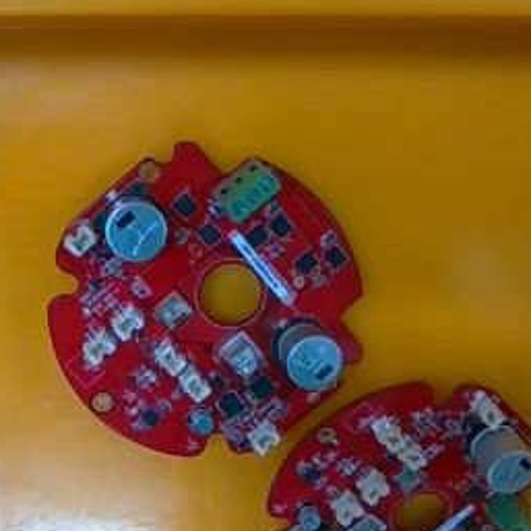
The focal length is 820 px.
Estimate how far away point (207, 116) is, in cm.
22.7
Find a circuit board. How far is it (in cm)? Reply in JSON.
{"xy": [139, 339], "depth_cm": 23.7}
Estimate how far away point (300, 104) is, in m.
0.23
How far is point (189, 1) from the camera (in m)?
0.16
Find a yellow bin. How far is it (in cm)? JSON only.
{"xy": [511, 5], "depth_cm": 15.9}
